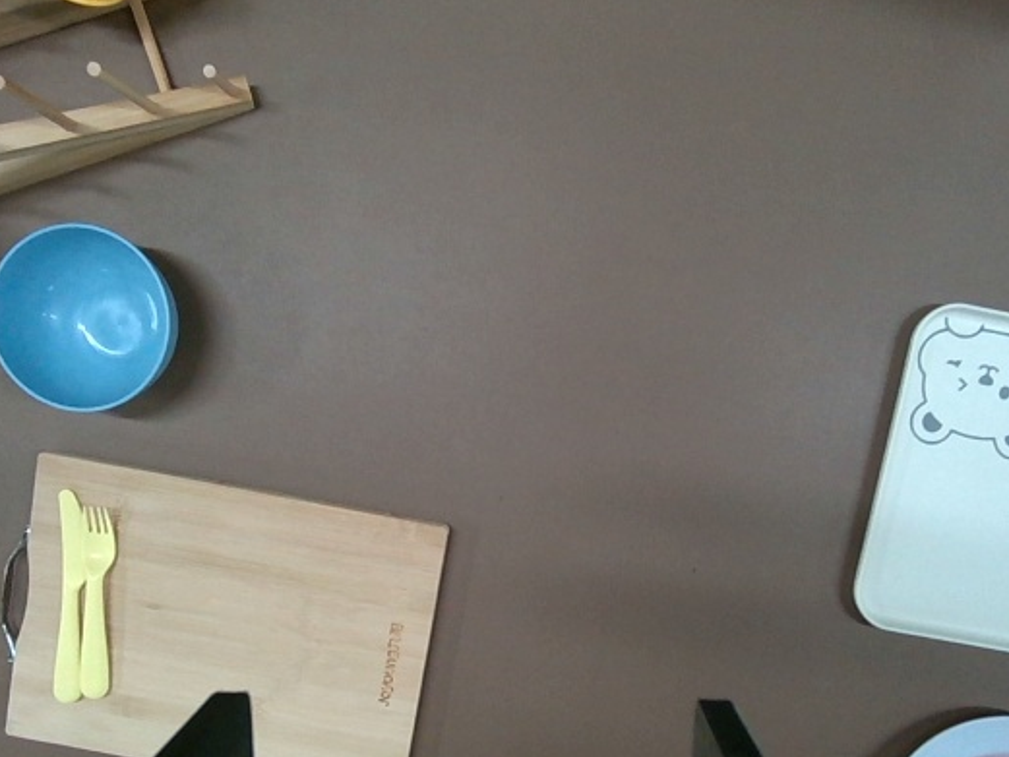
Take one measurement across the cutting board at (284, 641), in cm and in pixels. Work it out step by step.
True span ≈ 32.5 cm
Endpoints: (28, 594), (424, 667)
Span in pixels = sqrt((424 - 28)^2 + (667 - 594)^2) = 403 px
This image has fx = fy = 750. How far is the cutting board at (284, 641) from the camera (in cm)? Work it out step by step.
Depth = focal length * true span / span in pixels = 750 * 32.5 / 403 = 60.5 cm
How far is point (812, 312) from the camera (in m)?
0.592
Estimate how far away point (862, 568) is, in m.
0.604
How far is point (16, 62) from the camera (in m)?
0.577
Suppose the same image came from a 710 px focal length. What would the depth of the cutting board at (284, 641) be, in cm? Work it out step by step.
Depth = focal length * true span / span in pixels = 710 * 32.5 / 403 = 57.3 cm
